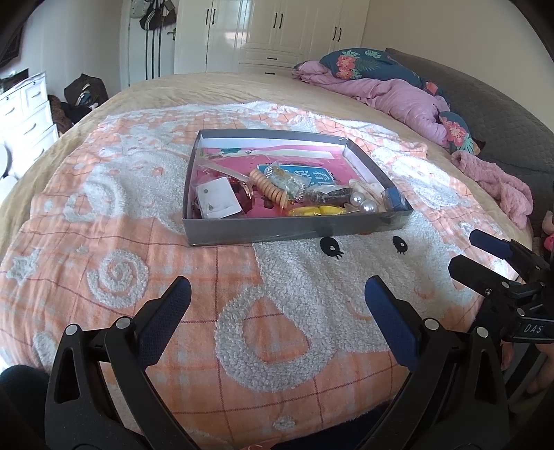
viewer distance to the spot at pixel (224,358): 13.8 cm
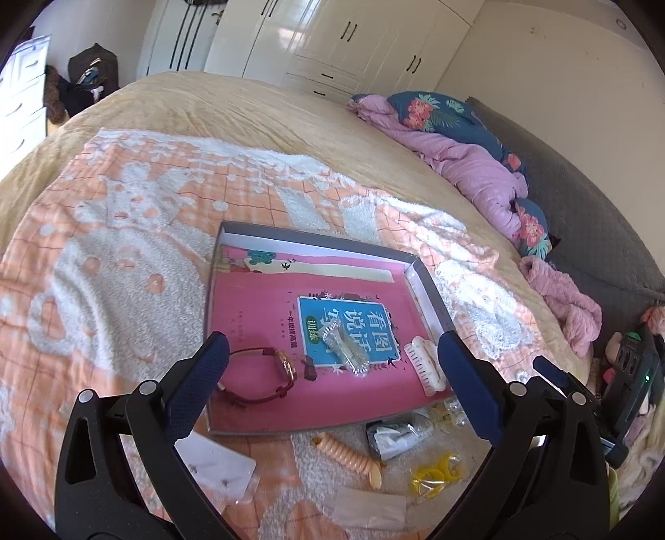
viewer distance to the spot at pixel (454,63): 195.1 cm
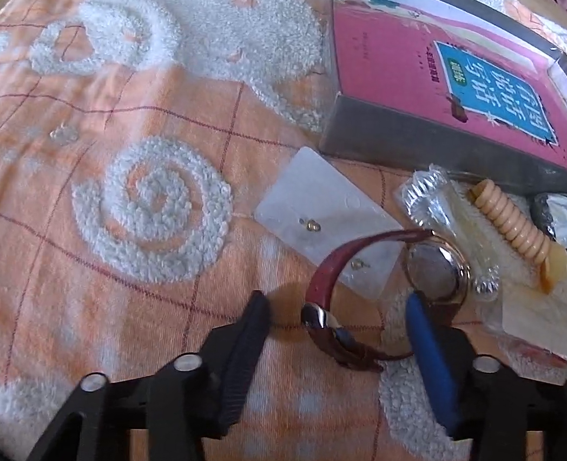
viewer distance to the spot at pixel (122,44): 18.0 cm
